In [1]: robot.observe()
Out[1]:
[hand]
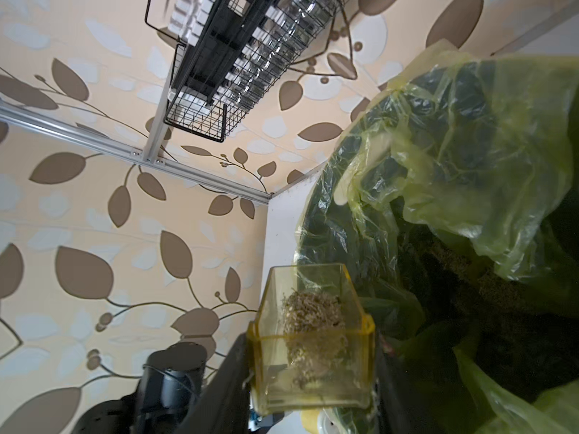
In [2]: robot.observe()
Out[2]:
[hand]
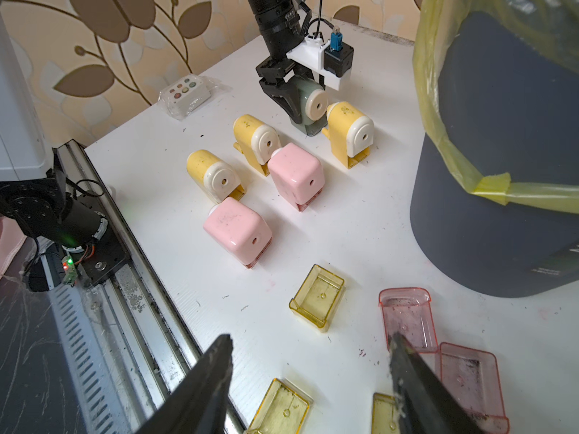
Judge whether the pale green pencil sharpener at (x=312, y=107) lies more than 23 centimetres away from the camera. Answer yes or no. Yes.
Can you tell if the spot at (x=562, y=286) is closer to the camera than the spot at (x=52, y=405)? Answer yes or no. Yes.
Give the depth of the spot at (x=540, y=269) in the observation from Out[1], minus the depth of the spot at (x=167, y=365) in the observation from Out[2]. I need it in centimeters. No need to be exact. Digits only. -17
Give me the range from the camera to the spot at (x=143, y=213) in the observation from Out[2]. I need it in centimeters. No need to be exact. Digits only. 45
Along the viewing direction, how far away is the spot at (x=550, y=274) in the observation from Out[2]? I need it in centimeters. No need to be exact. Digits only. 19
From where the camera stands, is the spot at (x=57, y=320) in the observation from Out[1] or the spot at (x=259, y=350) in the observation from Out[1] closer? spot at (x=259, y=350) in the observation from Out[1]
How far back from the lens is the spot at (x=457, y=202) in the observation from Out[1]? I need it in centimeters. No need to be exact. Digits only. 13
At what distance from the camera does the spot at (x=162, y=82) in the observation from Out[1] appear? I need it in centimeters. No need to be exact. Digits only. 53
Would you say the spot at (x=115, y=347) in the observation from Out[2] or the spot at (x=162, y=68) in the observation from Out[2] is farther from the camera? spot at (x=162, y=68) in the observation from Out[2]
